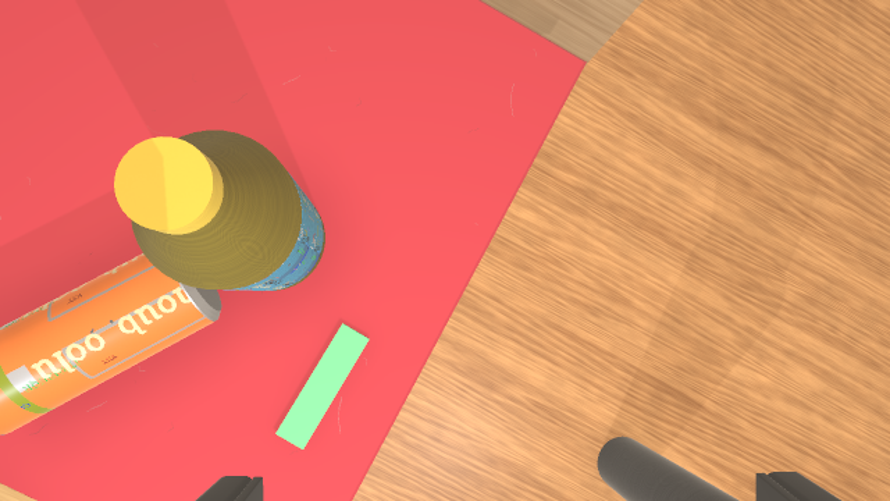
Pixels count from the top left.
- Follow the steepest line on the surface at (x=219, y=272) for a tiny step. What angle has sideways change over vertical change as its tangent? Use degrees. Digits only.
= 28
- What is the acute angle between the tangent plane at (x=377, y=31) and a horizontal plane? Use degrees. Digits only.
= 0
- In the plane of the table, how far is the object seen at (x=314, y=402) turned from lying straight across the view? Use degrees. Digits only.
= 59
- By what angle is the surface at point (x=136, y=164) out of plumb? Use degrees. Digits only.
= 90
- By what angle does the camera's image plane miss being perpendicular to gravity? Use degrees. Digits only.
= 7
